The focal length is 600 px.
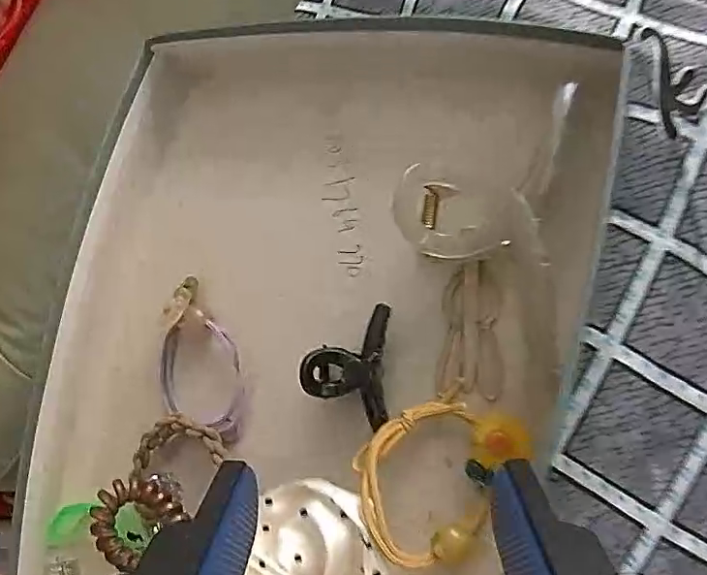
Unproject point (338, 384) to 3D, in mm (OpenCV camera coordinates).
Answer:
(-5, 31, 192)

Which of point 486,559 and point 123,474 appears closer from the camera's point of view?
point 486,559

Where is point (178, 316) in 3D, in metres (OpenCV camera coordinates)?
(-0.071, 0.011, 0.234)

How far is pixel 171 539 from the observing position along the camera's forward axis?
88 millimetres

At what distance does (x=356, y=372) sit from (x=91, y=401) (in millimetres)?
143

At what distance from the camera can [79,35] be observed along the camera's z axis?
1.607 feet

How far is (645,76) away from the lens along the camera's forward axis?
18.2 cm

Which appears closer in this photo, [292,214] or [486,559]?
[486,559]

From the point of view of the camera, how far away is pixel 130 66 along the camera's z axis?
44.3 centimetres

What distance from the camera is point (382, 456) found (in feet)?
0.600

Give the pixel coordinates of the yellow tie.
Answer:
(435,490)

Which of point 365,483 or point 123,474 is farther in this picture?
point 123,474

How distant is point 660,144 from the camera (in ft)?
0.578

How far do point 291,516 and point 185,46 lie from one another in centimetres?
19.9

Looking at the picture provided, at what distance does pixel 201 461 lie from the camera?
0.731 ft

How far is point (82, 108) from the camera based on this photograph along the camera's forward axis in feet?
1.518

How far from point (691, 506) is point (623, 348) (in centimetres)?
5.4

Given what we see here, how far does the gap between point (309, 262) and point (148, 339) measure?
0.277 ft
